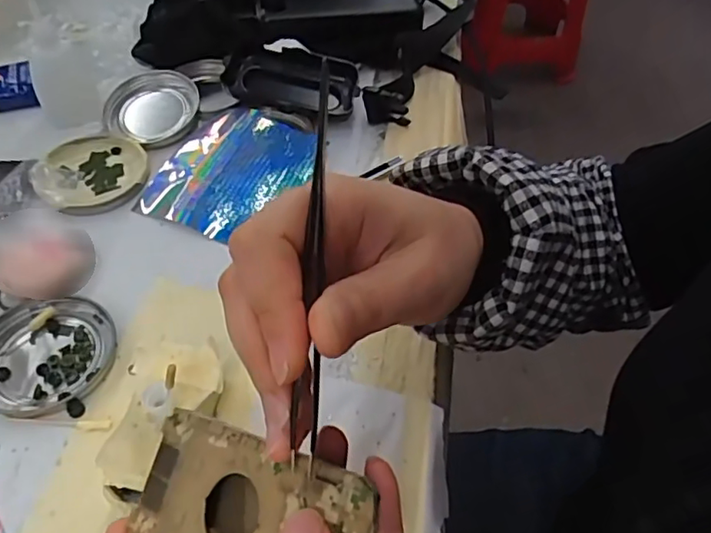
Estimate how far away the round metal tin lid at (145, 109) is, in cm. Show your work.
Opposite edges: (103, 108), (198, 108)
Actual size ≈ 8.0 cm
Size in pixels = 198 - 103 = 95 px
Focal length ≈ 590 px
Depth = focal length × actual size / size in pixels = 590 × 8.0 / 95 = 49.7 cm
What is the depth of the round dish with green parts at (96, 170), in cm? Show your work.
Opposite edges: (33, 188), (148, 159)
Actual size ≈ 9.0 cm
Size in pixels = √((148 - 33)² + (188 - 159)²) = 119 px
Depth = focal length × actual size / size in pixels = 590 × 9.0 / 119 = 44.6 cm
